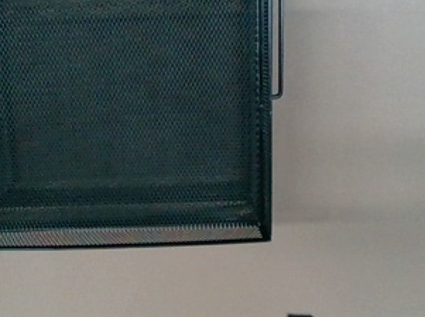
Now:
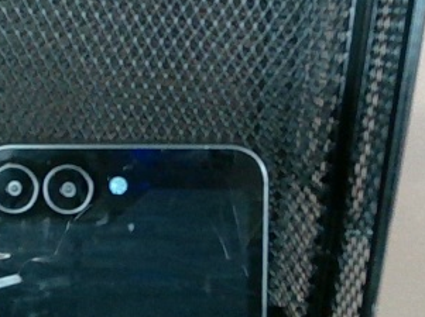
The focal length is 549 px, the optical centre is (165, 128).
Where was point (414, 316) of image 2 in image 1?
[338, 169]
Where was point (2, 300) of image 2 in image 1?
moved
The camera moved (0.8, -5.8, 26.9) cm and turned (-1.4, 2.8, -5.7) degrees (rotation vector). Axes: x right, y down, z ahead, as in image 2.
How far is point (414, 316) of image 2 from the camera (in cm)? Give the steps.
Same point in image 1: (338, 169)
Lens distortion: small
With the camera's turn undone = (338, 169) rotated by (1.4, -2.8, 5.7) degrees = (305, 170)
Shift in y = 170 - 316 = -146 px
Pixels from centre = 170 - 128 = 42 px
Depth = (focal length · move down - pixels from centre · move ahead) / shift = (549 · (-5.8) - 42 · 26.9) / (-146) = (-3184.2 - 1129.8) / (-146) = -4314 / (-146) = 29.5 cm
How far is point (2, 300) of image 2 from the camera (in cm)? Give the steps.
Same point in image 1: it moved, so can't triangulate
Depth by eye ≈ 13.5 cm
